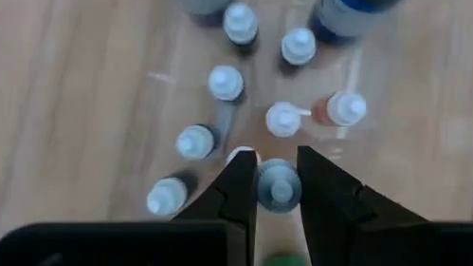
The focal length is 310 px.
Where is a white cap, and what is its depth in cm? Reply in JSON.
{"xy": [298, 46], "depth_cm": 14.9}
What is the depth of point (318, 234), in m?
0.077
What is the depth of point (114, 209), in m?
0.181
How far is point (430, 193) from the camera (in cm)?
17.5
